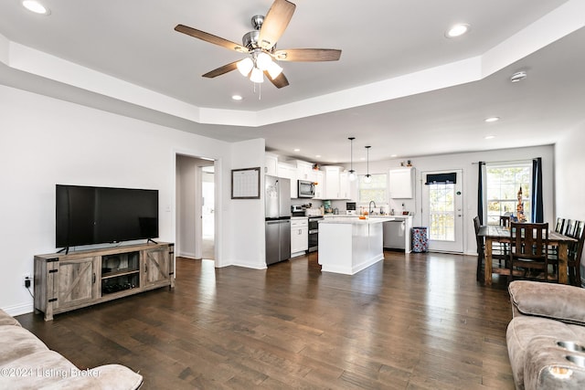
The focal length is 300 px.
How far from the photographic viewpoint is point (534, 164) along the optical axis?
638 centimetres

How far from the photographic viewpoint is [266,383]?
2025 millimetres

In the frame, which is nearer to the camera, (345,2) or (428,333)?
(345,2)

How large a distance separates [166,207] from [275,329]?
9.38 ft

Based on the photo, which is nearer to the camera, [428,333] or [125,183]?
[428,333]

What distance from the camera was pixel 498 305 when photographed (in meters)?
3.51

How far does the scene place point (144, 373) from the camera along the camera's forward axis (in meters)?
2.14

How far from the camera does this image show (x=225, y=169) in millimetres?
5895

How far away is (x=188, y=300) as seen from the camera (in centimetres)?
377

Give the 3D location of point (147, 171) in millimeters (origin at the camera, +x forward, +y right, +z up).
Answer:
(4492, -2188, 359)

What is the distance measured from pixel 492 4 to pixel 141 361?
382 centimetres

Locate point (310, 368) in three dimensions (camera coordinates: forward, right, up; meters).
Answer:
(2.21, 0.13, -1.29)

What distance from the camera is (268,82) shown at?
363 centimetres

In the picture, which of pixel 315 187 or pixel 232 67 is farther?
pixel 315 187

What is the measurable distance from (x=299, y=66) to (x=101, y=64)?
2.12 metres

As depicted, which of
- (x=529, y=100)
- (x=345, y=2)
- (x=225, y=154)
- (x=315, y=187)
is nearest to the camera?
(x=345, y=2)

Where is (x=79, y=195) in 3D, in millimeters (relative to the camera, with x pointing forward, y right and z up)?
(3539, -2540, -11)

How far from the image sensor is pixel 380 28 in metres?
2.55

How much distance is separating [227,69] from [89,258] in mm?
2664

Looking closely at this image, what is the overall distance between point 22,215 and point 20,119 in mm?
1067

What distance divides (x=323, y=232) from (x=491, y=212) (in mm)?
4421

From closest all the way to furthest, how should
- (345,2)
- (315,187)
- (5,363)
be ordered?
(5,363) < (345,2) < (315,187)

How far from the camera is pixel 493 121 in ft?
15.1
